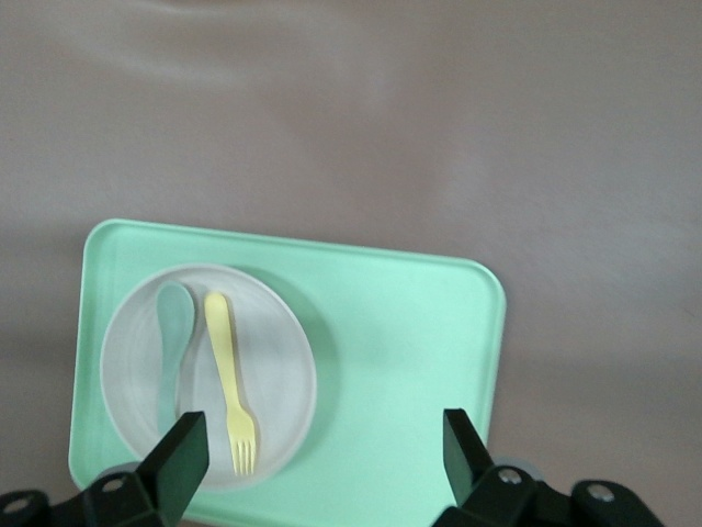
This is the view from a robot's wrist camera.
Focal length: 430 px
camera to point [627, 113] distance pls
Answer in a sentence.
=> I'd say 33.1 cm.
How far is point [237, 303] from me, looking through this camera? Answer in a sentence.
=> I'd estimate 38.0 cm.
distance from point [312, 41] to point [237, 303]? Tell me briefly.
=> Straight line: 23.8 cm.
